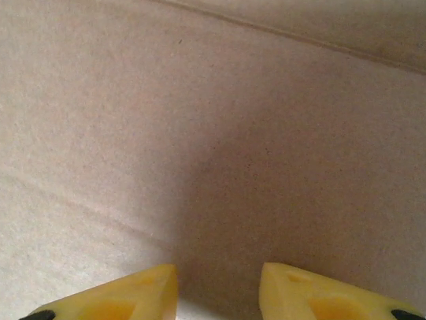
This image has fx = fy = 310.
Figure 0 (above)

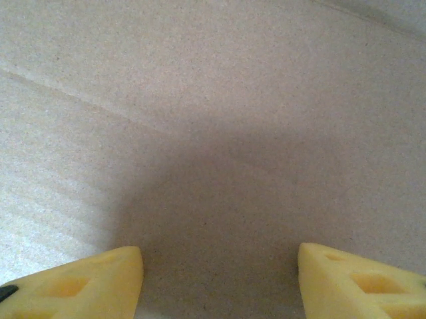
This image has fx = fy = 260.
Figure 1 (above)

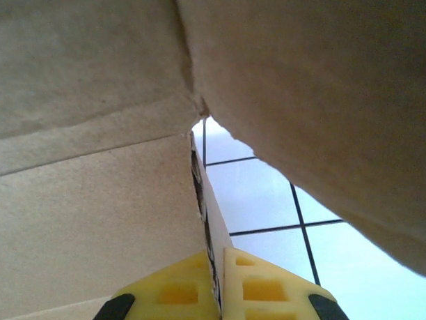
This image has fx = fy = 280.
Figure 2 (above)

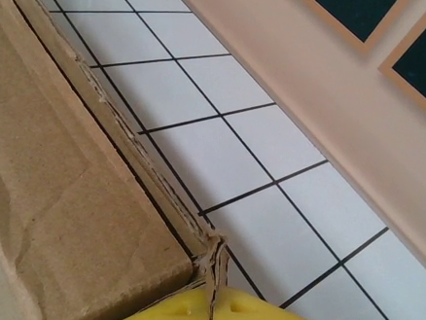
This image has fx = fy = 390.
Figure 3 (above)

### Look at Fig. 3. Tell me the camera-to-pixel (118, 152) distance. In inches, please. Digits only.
5.3

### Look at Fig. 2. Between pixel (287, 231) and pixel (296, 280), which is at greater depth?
pixel (287, 231)

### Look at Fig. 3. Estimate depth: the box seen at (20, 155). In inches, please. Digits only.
4.7

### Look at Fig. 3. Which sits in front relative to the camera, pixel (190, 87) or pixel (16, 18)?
pixel (16, 18)

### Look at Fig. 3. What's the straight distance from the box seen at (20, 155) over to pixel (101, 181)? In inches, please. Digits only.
1.1

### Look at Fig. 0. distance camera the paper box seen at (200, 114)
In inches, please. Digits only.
3.7

